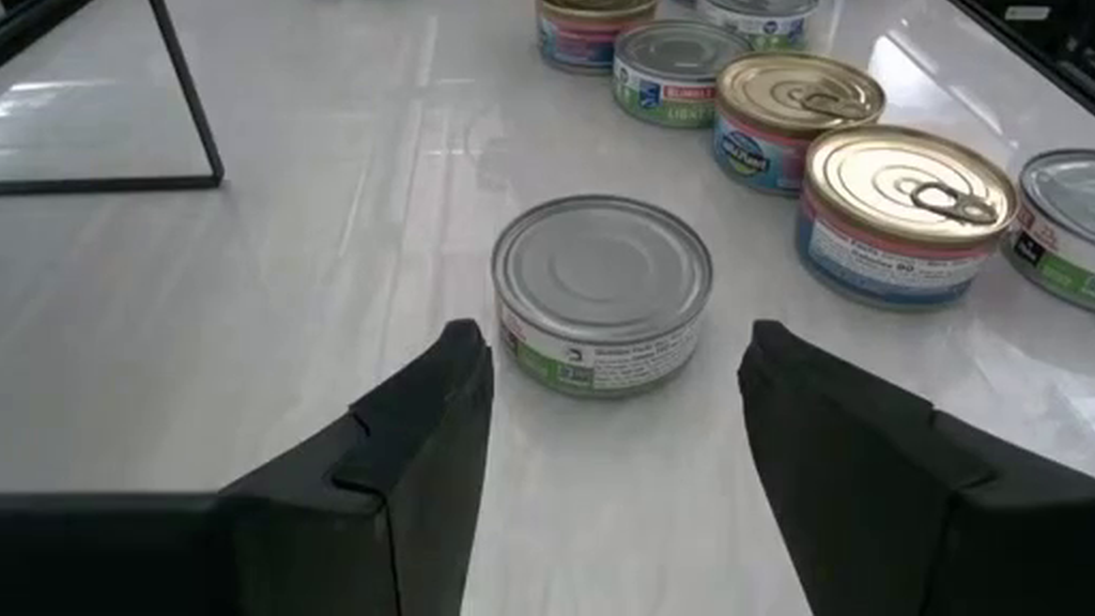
The true width of the silver tin is 3.6 inches.
